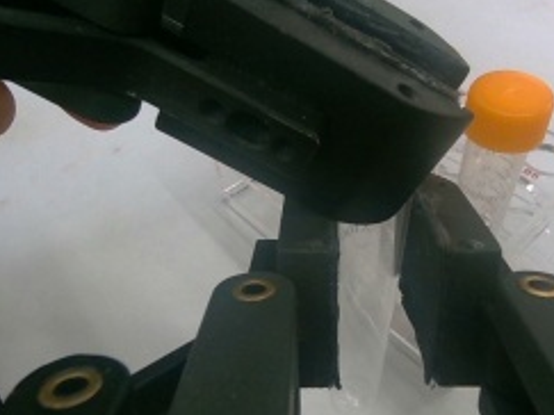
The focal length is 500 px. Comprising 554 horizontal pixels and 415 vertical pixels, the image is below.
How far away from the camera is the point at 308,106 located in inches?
2.73

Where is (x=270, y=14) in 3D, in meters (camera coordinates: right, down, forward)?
(-0.001, -0.026, 0.067)

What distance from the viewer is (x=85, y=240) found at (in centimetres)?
26.8

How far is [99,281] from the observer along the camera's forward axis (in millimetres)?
248

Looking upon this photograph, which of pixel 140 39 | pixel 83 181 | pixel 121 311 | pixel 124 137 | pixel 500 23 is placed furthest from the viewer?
pixel 500 23

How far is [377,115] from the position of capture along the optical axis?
0.220ft

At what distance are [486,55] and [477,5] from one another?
3.34 inches

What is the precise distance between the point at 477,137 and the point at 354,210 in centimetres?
6.0

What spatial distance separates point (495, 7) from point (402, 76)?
400mm

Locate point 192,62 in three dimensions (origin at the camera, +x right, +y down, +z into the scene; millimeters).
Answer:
(-11, -19, 67)

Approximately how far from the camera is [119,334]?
0.226 metres

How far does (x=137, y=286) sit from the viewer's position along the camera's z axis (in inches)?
9.56

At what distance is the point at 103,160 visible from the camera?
1.025 ft

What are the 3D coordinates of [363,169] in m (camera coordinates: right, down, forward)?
(0.013, -0.006, 0.072)

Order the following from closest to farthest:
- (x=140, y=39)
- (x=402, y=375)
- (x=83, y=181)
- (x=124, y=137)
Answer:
(x=140, y=39) → (x=402, y=375) → (x=83, y=181) → (x=124, y=137)

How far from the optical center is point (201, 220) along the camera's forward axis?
10.59 inches

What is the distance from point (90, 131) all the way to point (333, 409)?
0.240 meters

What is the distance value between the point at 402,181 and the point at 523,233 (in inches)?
3.82

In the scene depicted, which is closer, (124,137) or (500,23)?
(124,137)

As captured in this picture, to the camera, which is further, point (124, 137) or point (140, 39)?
point (124, 137)

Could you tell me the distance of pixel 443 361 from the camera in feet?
0.253

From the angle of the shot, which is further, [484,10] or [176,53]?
[484,10]

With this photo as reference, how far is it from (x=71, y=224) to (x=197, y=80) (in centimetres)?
23.3
